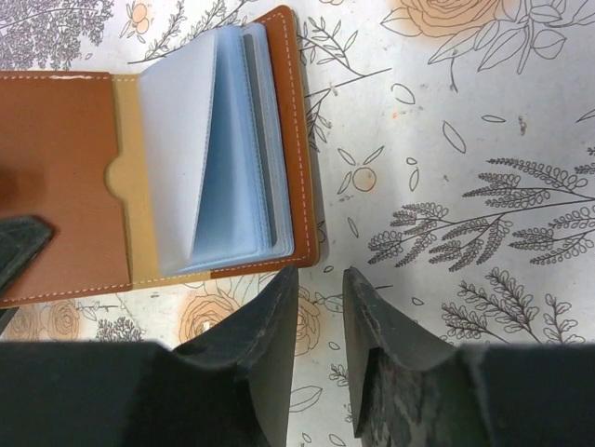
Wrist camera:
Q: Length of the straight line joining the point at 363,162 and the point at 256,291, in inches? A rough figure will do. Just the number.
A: 3
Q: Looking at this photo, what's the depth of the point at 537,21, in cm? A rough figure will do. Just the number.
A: 12
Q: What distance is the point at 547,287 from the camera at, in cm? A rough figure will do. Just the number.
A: 12
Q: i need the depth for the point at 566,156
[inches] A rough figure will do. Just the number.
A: 5
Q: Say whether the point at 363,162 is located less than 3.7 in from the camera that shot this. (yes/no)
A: no
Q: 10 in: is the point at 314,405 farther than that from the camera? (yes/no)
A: no
